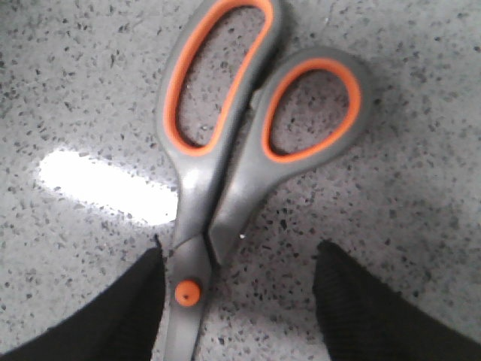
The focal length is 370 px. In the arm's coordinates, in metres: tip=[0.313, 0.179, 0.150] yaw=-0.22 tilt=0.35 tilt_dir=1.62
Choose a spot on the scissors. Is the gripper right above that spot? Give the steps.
Scissors: pixel (214, 212)
Where the gripper would land: (253, 246)
Gap right in the picture ≈ -0.014 m
Gap up in the picture ≈ 0.015 m
Picture right, in the arm's axes = (cos(yaw), sin(yaw)) = (cos(-0.22), sin(-0.22)) = (0.976, -0.218)
Picture up, in the arm's axes = (-sin(yaw), cos(yaw)) = (0.218, 0.976)
Move = gap right × picture right + gap up × picture up = -0.014 × (0.976, -0.218) + 0.015 × (0.218, 0.976) = (-0.010, 0.018) m
Goal = tip + move = (0.313, 0.179) + (-0.010, 0.018) = (0.303, 0.197) m
Distance to move = √((-0.010)² + 0.018²) = 0.021 m
Lined up (within 0.02 m)? 0.021 ≥ 0.02, so no
